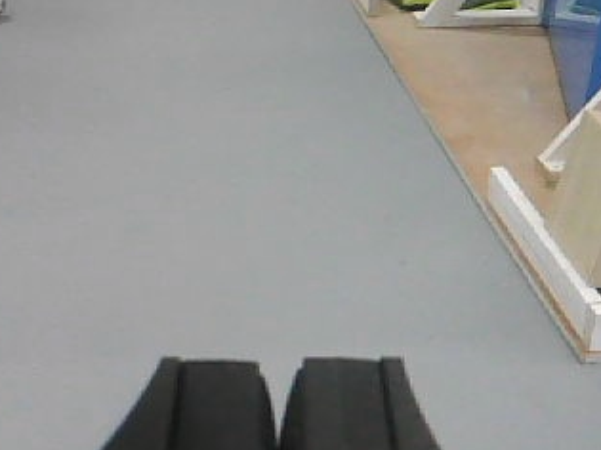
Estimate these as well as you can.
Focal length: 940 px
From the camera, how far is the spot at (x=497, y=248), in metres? approximately 1.893 m
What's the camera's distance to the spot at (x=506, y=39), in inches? approximately 116.1 in
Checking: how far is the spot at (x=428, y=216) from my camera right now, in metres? approximately 1.993 m
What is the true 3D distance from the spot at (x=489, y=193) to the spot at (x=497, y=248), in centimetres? approximately 19.5 cm
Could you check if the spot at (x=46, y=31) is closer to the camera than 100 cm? no
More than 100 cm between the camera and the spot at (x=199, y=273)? yes
